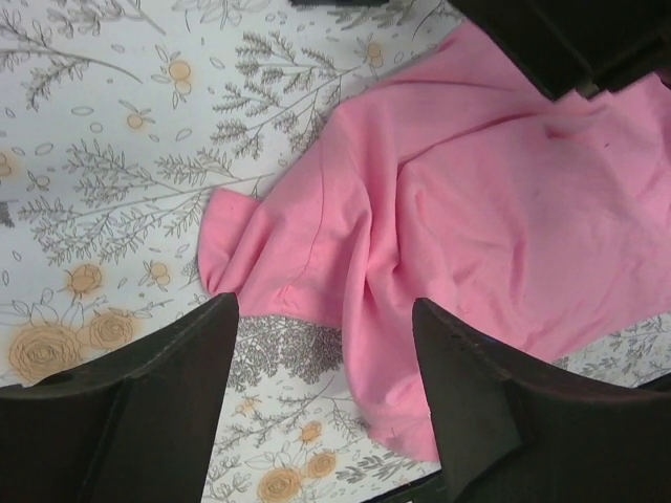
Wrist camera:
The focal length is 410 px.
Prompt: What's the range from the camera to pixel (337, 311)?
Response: about 12.8 inches

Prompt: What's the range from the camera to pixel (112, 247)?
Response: about 10.5 inches

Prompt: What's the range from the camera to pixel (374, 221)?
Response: about 11.5 inches

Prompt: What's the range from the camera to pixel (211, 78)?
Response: about 10.4 inches

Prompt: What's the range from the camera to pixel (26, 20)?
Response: about 8.8 inches

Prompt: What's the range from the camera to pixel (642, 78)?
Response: about 8.0 inches

